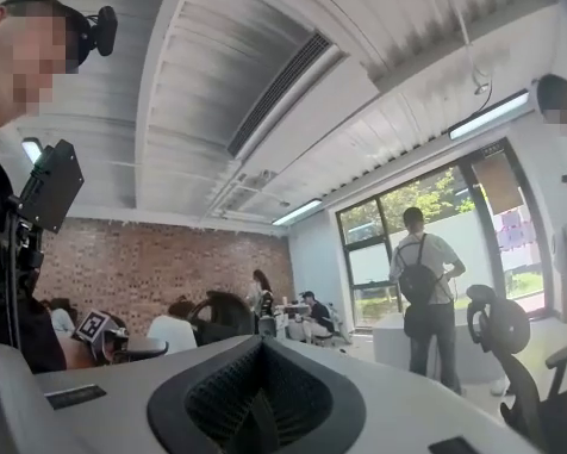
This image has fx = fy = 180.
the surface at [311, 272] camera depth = 5.71 m.
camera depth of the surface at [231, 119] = 2.40 m.
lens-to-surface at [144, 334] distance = 2.84 m.
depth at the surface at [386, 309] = 4.19 m.
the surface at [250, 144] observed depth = 2.45 m.
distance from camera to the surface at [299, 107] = 2.00 m.
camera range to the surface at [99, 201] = 2.93 m.
